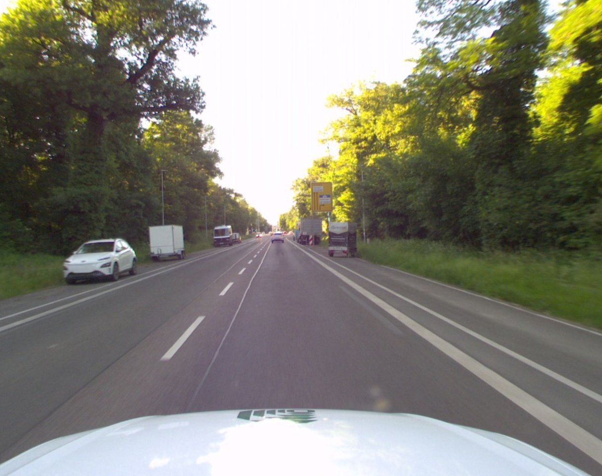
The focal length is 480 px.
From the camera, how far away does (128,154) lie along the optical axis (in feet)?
147

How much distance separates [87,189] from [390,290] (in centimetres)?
2363

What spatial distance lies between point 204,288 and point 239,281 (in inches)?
84.5

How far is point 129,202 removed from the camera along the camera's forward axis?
41.0 meters

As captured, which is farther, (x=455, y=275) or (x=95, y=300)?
(x=455, y=275)

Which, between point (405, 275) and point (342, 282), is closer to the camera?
point (342, 282)

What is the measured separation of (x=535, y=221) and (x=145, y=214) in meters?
37.5

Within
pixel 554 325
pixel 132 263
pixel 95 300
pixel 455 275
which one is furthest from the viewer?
pixel 132 263

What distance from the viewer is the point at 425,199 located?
87.0ft

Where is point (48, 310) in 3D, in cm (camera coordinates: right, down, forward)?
(-570, 161, 1034)

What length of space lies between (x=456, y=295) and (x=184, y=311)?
6442mm

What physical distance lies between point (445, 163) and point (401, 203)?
1481cm

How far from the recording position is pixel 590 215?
1643 centimetres

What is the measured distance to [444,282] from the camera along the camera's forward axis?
14.9 m

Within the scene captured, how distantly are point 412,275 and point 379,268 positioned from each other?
3.08 metres

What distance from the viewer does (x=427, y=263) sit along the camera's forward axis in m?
17.7

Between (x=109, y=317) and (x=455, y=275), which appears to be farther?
(x=455, y=275)

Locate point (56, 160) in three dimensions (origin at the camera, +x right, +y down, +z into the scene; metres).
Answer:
(-17.51, -5.48, 32.67)

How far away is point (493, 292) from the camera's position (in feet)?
38.2

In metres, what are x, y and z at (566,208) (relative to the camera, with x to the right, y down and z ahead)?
(10.46, -1.18, 19.62)

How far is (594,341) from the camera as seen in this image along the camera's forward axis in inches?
271

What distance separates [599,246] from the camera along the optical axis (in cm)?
1675

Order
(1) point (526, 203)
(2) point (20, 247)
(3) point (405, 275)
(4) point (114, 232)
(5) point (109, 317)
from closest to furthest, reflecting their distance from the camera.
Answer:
(5) point (109, 317), (3) point (405, 275), (1) point (526, 203), (2) point (20, 247), (4) point (114, 232)
